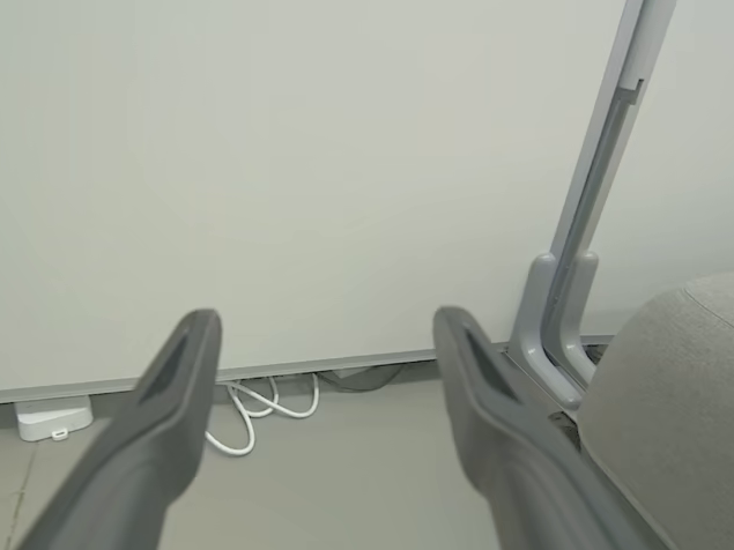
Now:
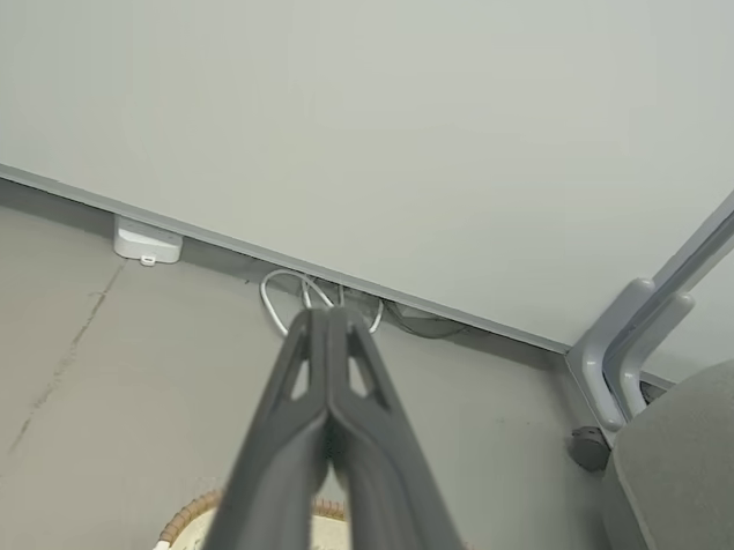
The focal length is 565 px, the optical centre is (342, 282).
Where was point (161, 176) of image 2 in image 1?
[38, 348]
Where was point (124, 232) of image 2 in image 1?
[26, 417]
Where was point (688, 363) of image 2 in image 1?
[616, 313]
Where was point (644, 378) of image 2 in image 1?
[586, 342]
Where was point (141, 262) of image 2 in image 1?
[54, 439]
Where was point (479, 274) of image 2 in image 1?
[390, 313]
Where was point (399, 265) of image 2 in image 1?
[311, 335]
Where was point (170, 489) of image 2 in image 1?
out of view
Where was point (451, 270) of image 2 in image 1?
[363, 320]
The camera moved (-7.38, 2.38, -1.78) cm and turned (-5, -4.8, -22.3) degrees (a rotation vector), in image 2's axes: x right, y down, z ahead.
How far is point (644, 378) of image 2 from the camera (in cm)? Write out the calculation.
Match in image 1: (586, 342)
Lens distortion: small
Corrected for the turn = (586, 342) rotated by (5, 4.8, 22.3) degrees = (606, 394)
Shift in x = 606 - 644 = -38 px
Pixels from centre = 606 - 342 = 264 px
Depth = (focal length * move right - pixels from centre * move ahead) / shift = (565 * (-7.38) - 264 * (-1.78)) / (-38) = (-4169.7 - (-469.92)) / (-38) = -3699.78 / (-38) = 97.4 cm
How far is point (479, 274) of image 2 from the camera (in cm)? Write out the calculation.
Match in image 1: (390, 313)
Lens distortion: small
Corrected for the turn = (390, 313) rotated by (5, 4.8, 22.3) degrees = (431, 290)
Shift in x = 431 - 479 = -48 px
Pixels from centre = 431 - 342 = 89 px
Depth = (focal length * move right - pixels from centre * move ahead) / shift = (565 * (-7.38) - 89 * (-1.78)) / (-48) = (-4169.7 - (-158.42)) / (-48) = -4011.28 / (-48) = 83.6 cm
